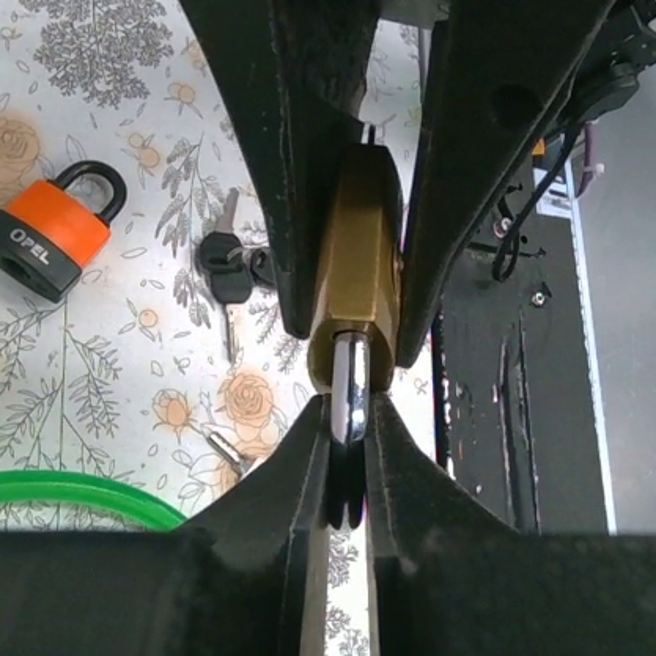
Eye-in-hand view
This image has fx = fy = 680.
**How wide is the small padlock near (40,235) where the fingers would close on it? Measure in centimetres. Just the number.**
4.2

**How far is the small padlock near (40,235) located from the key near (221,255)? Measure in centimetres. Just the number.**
8.9

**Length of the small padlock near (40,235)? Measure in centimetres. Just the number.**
7.3

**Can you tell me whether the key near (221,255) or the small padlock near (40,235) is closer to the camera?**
small padlock

